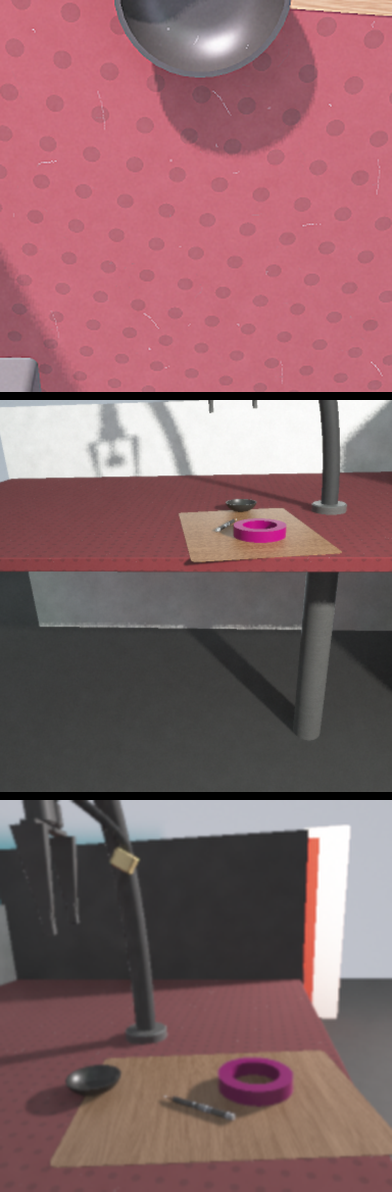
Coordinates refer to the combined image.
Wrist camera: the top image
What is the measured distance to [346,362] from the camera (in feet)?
1.48

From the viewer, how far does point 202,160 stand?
369 mm

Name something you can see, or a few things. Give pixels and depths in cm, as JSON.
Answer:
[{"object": "bowl", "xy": [202, 12], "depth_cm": 32.0}]

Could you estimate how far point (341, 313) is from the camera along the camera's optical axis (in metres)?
0.43

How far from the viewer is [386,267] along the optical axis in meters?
0.41

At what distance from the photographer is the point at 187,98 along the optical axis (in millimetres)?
348

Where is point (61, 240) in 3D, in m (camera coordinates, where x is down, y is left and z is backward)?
(0.028, 0.087, -0.396)

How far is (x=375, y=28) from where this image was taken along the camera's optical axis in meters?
0.33

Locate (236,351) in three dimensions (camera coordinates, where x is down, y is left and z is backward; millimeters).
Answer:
(111, -28, -446)

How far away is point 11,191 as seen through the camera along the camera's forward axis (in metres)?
0.38

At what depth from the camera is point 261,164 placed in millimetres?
370

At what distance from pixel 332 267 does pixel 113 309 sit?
149 mm
